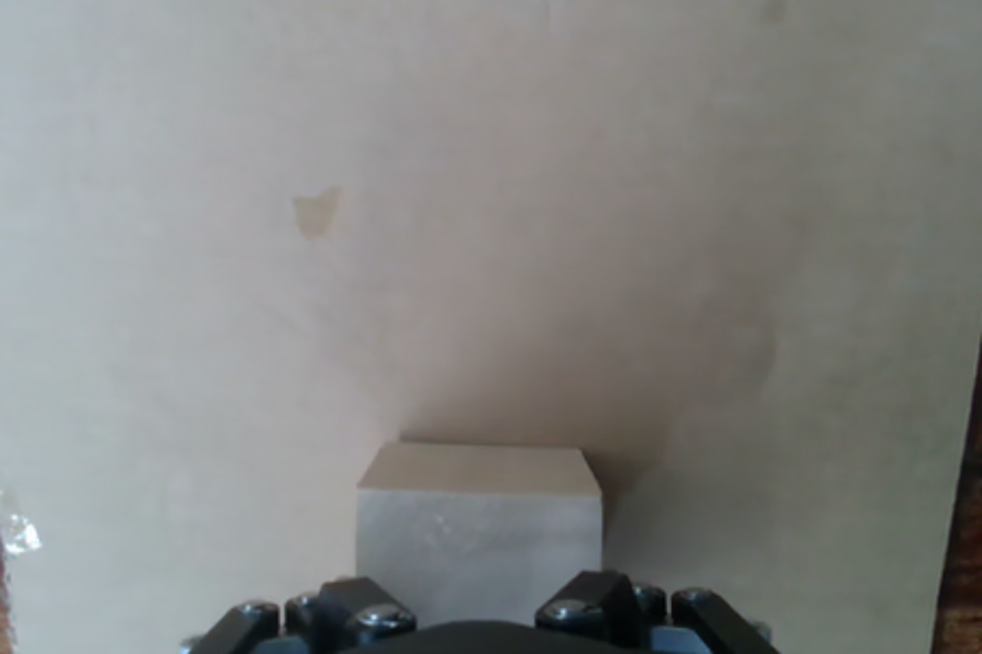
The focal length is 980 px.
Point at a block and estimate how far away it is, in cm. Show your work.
Location: (479, 513)
Opposite edges: (357, 534), (600, 534)
Size in the image = 600 - 357 = 243 px
Actual size ≈ 4.9 cm
Depth = focal length * actual size / size in the image = 980 * 4.9 / 243 = 19.8 cm
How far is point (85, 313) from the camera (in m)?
0.287
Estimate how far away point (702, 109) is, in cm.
26.0
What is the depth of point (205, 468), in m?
0.298
